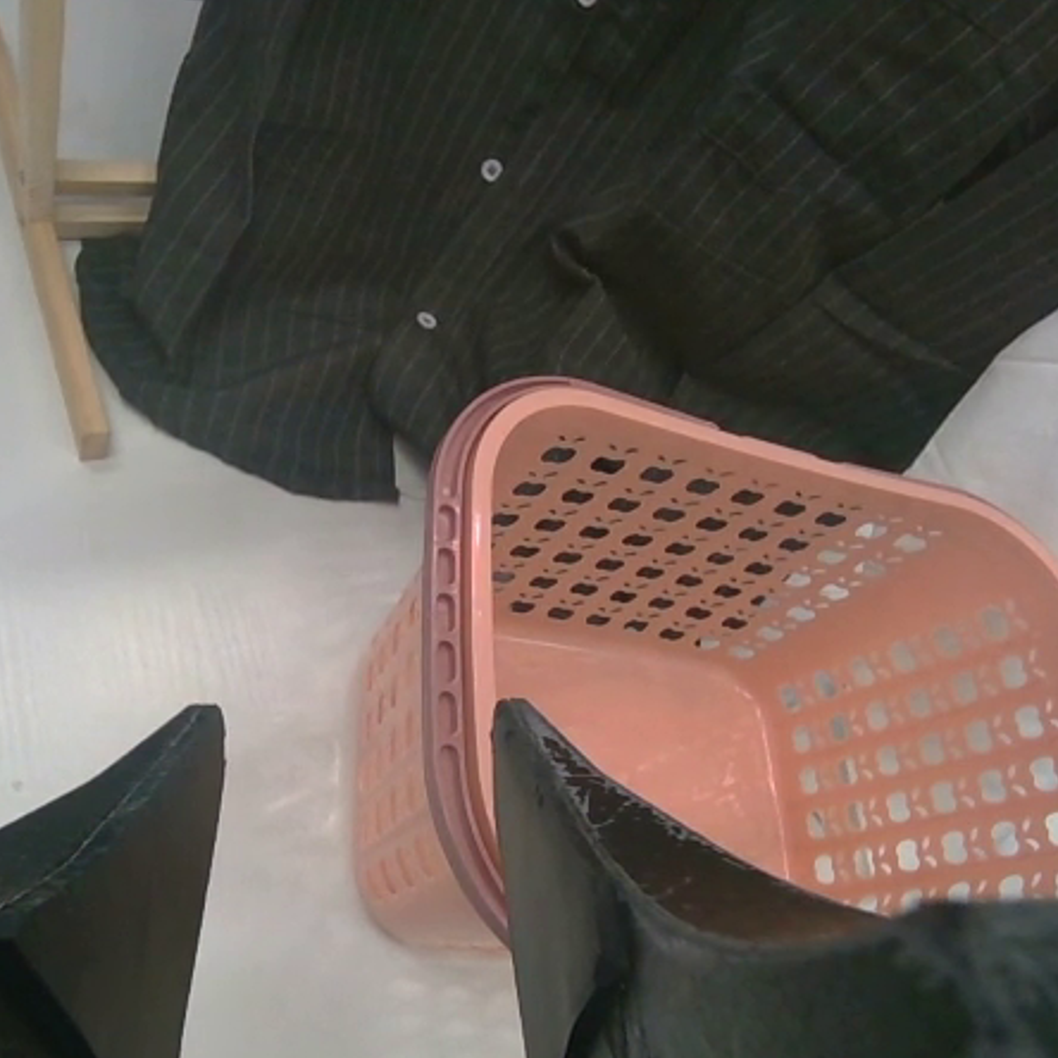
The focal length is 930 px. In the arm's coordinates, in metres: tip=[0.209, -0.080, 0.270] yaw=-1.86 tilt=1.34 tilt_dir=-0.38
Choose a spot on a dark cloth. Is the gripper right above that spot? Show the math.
Dark cloth: pixel (773, 210)
Where the gripper would land: (146, 917)
Offset right in the image ≈ 0.222 m
Offset up in the image ≈ 0.294 m
Image right, in the arm's axes = (cos(yaw), sin(yaw)) = (cos(-1.86), sin(-1.86)) = (-0.285, -0.958)
Image up, in the arm's axes = (-sin(yaw), cos(yaw)) = (0.958, -0.285)
Move = offset right × image right + offset up × image up = 0.222 × (-0.285, -0.958) + 0.294 × (0.958, -0.285) = (0.218, -0.296) m
Target = tip + move = (0.209, -0.080) + (0.218, -0.296) = (0.427, -0.376) m
Distance to move = √(0.218² + (-0.296)²) = 0.368 m
Lined up (within 0.02 m)? 0.368 ≥ 0.02, so no
